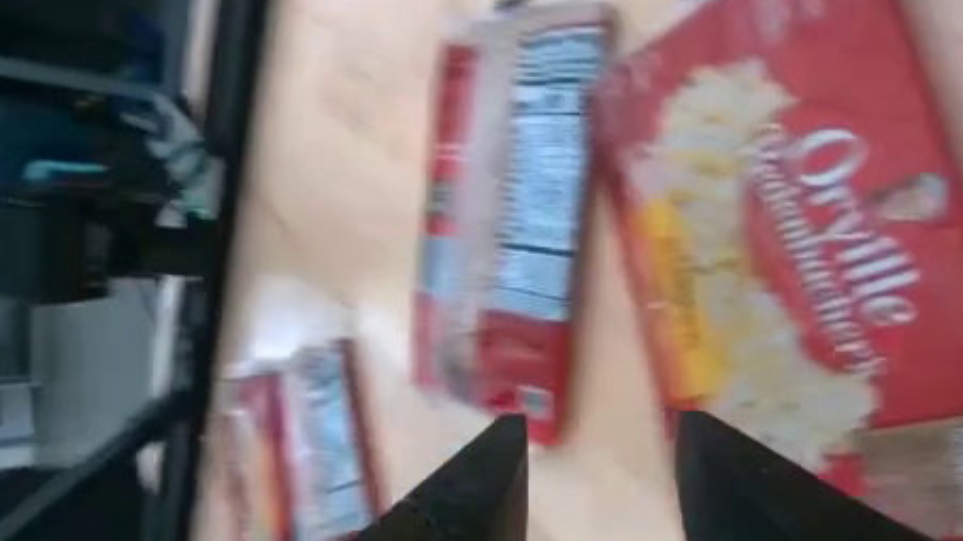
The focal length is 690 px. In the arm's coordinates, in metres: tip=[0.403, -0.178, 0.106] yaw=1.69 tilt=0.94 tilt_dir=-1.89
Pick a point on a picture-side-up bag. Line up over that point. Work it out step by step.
Picture-side-up bag: pixel (808, 299)
Going straight down, the gripper lands at: (866, 400)
Offset right in the picture ≈ -0.014 m
Offset up in the picture ≈ 0.025 m
Picture right, in the arm's axes = (cos(yaw), sin(yaw)) = (cos(1.69), sin(1.69)) = (-0.119, 0.993)
Picture up, in the arm's axes = (-sin(yaw), cos(yaw)) = (-0.993, -0.119)
Move = offset right × picture right + offset up × picture up = -0.014 × (-0.119, 0.993) + 0.025 × (-0.993, -0.119) = (-0.023, -0.017) m
New position = tip + move = (0.403, -0.178) + (-0.023, -0.017) = (0.380, -0.195) m
Length of the move = √((-0.023)² + (-0.017)²) = 0.029 m
Lined up before moving (within 0.02 m)? 0.029 ≥ 0.02, so no
